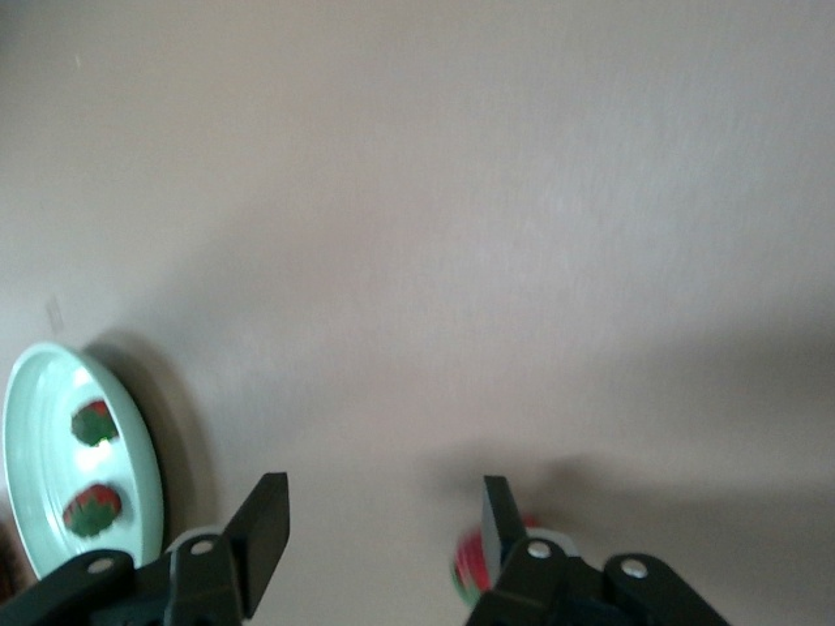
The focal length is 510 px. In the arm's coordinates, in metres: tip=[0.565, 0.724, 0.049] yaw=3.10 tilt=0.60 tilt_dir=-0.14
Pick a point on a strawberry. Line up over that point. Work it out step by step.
Strawberry: pixel (94, 507)
Going straight down, the gripper lands at: (467, 451)
Offset right in the picture: about -0.293 m
Offset up in the picture: about -0.088 m
Picture right, in the arm's axes = (cos(yaw), sin(yaw)) = (cos(3.10), sin(3.10)) = (-0.999, 0.042)
Picture up, in the arm's axes = (-sin(yaw), cos(yaw)) = (-0.042, -0.999)
Move = offset right * picture right + offset up * picture up = -0.293 * (-0.999, 0.042) + (-0.088) * (-0.042, -0.999) = (0.296, 0.076) m
Goal = tip + move = (0.565, 0.724) + (0.296, 0.076) = (0.861, 0.800) m
Length of the move = sqrt(0.296^2 + 0.076^2) = 0.306 m
Lined up to begin with (within 0.02 m)? 0.306 >= 0.02, so no
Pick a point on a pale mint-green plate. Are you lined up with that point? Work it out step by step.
Pale mint-green plate: pixel (54, 381)
Going straight down, the gripper lands at: (467, 451)
Offset right in the picture: about -0.365 m
Offset up in the picture: about -0.004 m
Picture right, in the arm's axes = (cos(yaw), sin(yaw)) = (cos(3.10), sin(3.10)) = (-0.999, 0.042)
Picture up, in the arm's axes = (-sin(yaw), cos(yaw)) = (-0.042, -0.999)
Move = offset right * picture right + offset up * picture up = -0.365 * (-0.999, 0.042) + (-0.004) * (-0.042, -0.999) = (0.365, -0.011) m
Goal = tip + move = (0.565, 0.724) + (0.365, -0.011) = (0.930, 0.713) m
Length of the move = sqrt(0.365^2 + (-0.011)^2) = 0.365 m
Lined up (within 0.02 m)? 0.365 >= 0.02, so no
